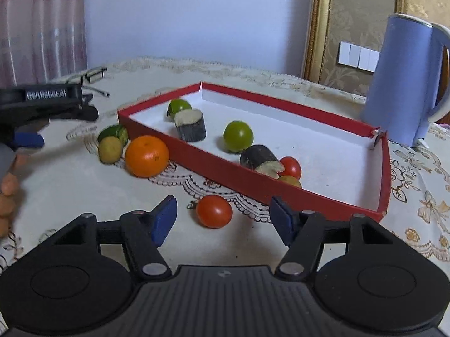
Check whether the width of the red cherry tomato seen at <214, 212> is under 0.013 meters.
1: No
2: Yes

1

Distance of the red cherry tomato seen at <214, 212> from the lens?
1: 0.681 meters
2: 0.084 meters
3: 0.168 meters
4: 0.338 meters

3

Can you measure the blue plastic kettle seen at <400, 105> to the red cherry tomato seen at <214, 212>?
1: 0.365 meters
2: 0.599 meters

1

